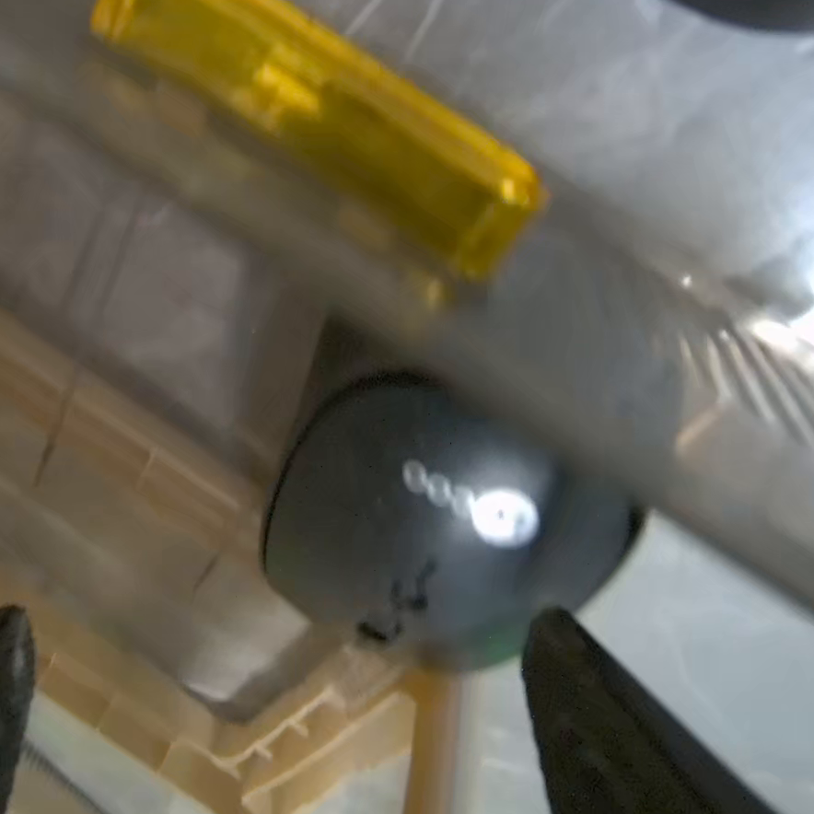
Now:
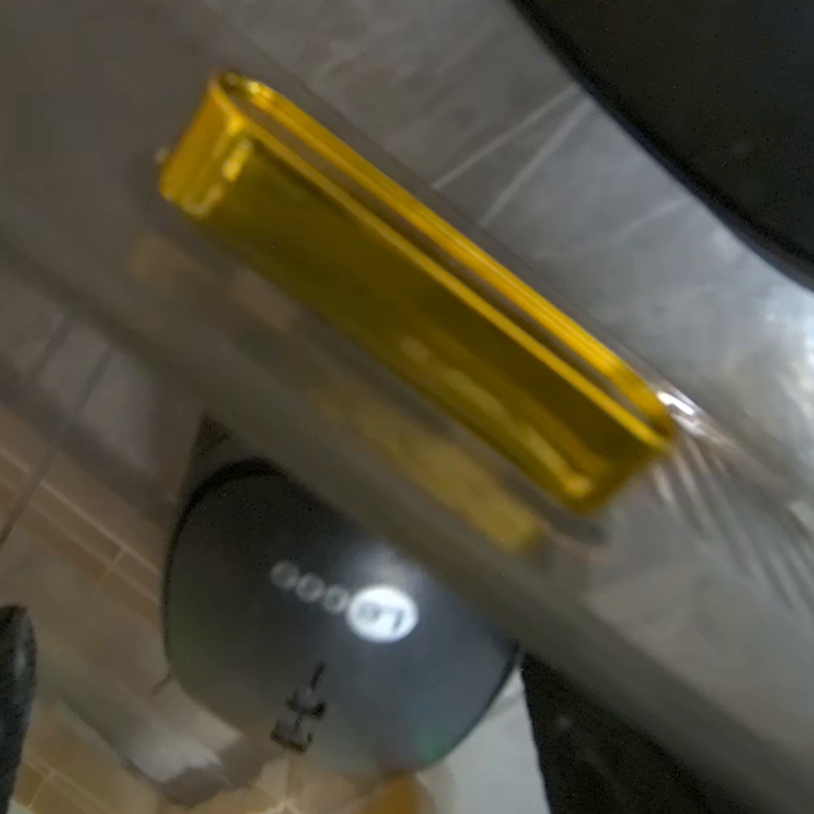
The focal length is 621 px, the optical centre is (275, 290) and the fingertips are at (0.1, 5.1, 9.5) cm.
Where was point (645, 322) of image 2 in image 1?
[580, 107]
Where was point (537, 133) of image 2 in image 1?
out of view
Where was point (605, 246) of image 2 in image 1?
[534, 32]
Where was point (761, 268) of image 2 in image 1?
[681, 17]
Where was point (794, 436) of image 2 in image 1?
[733, 203]
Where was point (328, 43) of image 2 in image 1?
out of view
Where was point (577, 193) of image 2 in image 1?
out of view
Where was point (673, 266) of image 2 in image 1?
[601, 40]
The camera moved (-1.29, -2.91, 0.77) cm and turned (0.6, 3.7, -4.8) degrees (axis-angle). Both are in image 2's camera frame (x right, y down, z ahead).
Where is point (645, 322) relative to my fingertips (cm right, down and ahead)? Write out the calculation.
In image 1: (580, 107)
Lens distortion: small, but non-square pixels can throw off triangulation
Estimated depth: about 10.2 cm
Right of the camera = (x - centre x) * depth / focal length = (645 - 275) * 10.2 / 621 = 6.1 cm
Down from the camera = (y - centre y) * depth / focal length = (322 - 290) * 10.2 / 621 = 0.5 cm
Offset = (right, down, depth) - fingertips = (6.1, 0.5, 10.2) - (0.1, 5.1, 9.5) = (6.0, -4.6, 0.7) cm
Between the fingers? no
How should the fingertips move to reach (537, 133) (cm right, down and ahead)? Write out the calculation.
In image 1: out of view, so can't triangulate
Estimated depth: about 9.6 cm
Right of the camera = (x - centre x) * depth / focal length = (537 - 275) * 9.6 / 621 = 4.1 cm
Down from the camera = (y - centre y) * depth / focal length = (133 - 290) * 9.6 / 621 = -2.4 cm
Offset = (right, down, depth) - fingertips = (4.1, -2.4, 9.6) - (0.1, 5.1, 9.5) = (4.0, -7.5, 0.1) cm
Between the fingers? no
